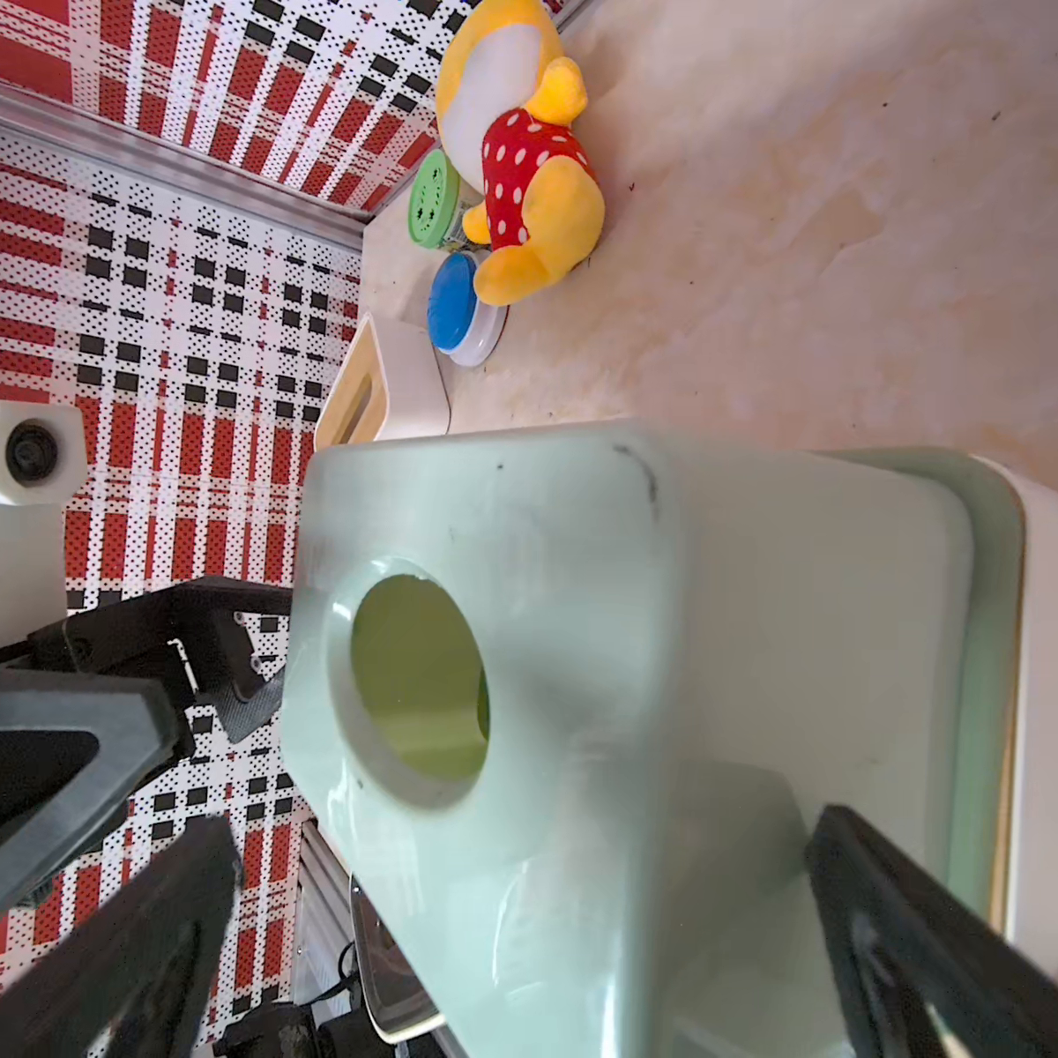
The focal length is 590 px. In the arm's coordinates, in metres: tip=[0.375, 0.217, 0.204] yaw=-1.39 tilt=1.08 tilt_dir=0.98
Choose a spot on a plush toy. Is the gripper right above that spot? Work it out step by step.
Plush toy: pixel (512, 90)
Spot straight below the gripper: (520, 856)
Gap right in the image ≈ -0.168 m
Gap up in the image ≈ 0.347 m
Image right, in the arm's axes = (cos(yaw), sin(yaw)) = (cos(-1.39), sin(-1.39)) = (0.180, -0.984)
Image up, in the arm's axes = (-sin(yaw), cos(yaw)) = (0.984, 0.180)
Move = gap right · image right + gap up · image up = -0.168 · (0.180, -0.984) + 0.347 · (0.984, 0.180) = (0.311, 0.228) m
Goal = tip + move = (0.375, 0.217) + (0.311, 0.228) = (0.686, 0.445) m
Length of the move = √(0.311² + 0.228²) = 0.386 m
Lined up (within 0.02 m)? 0.386 ≥ 0.02, so no
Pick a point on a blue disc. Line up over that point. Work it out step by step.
Blue disc: pixel (453, 284)
Spot straight below the gripper: (520, 856)
Gap right in the image ≈ -0.294 m
Gap up in the image ≈ 0.299 m
Image right, in the arm's axes = (cos(yaw), sin(yaw)) = (cos(-1.39), sin(-1.39)) = (0.180, -0.984)
Image up, in the arm's axes = (-sin(yaw), cos(yaw)) = (0.984, 0.180)
Move = gap right · image right + gap up · image up = -0.294 · (0.180, -0.984) + 0.299 · (0.984, 0.180) = (0.241, 0.343) m
Goal = tip + move = (0.375, 0.217) + (0.241, 0.343) = (0.616, 0.560) m
Length of the move = √(0.241² + 0.343²) = 0.419 m
Lined up already (within 0.02 m)? 0.419 ≥ 0.02, so no
